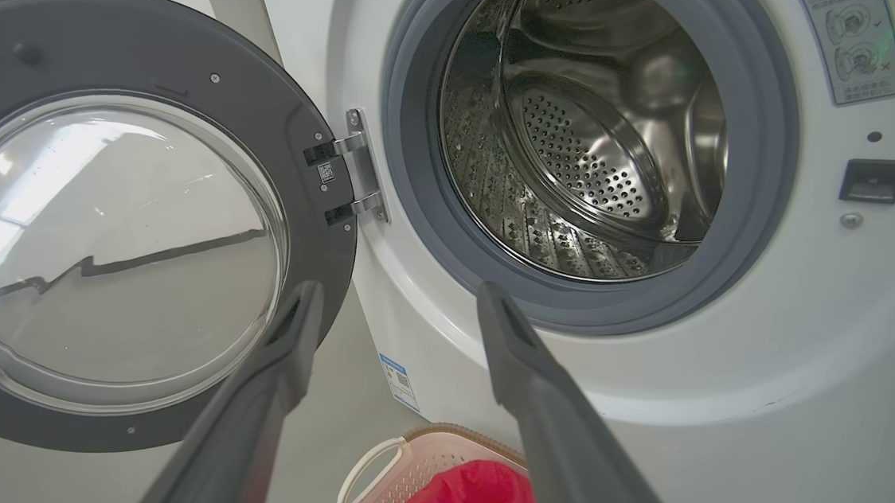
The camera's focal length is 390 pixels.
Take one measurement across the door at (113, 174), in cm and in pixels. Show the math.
Actual size ≈ 40.5 cm
Endpoints: (10, 440), (180, 4)
Size in the image = √((180 − 10)² + (440 − 4)²) = 468 px
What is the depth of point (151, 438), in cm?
38.4
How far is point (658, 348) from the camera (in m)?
0.296
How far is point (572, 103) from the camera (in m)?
0.539
